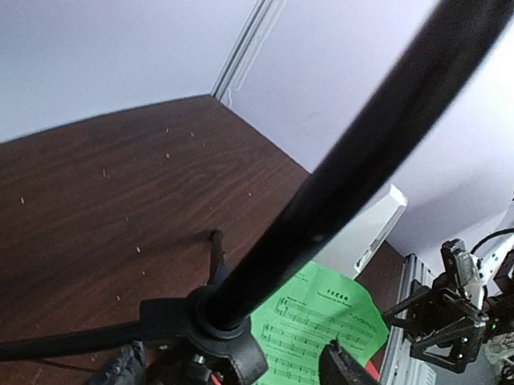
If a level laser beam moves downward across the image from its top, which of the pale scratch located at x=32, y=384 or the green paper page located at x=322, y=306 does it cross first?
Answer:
The green paper page
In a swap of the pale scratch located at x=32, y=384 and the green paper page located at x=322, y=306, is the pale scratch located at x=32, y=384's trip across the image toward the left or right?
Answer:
Right
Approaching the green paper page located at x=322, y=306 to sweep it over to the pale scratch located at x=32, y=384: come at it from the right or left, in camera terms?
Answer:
Right
